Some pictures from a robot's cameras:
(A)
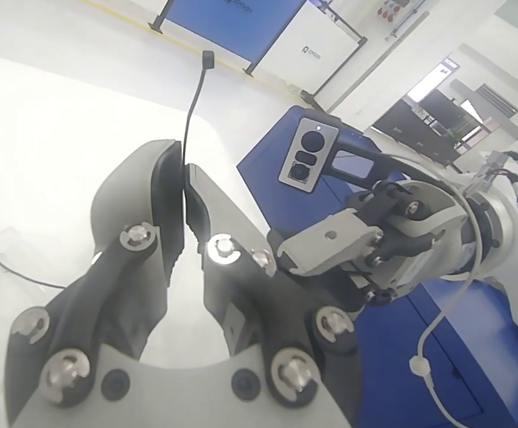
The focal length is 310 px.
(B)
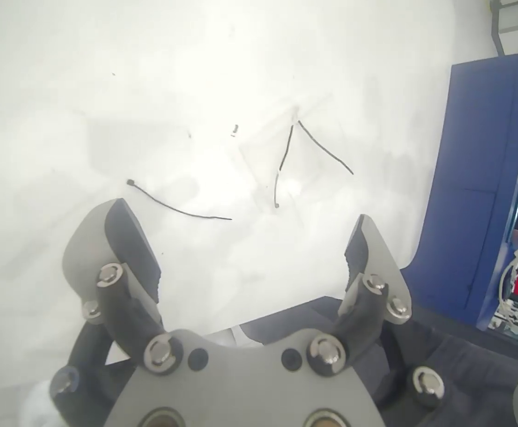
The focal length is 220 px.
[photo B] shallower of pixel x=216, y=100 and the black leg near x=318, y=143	Pixel x=216, y=100.
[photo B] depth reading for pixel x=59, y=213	5 inches.
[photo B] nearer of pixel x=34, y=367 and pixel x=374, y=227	Pixel x=374, y=227.
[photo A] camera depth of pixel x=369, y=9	170 inches.
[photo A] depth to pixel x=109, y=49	81 inches.
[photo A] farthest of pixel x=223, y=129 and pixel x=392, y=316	Pixel x=223, y=129.
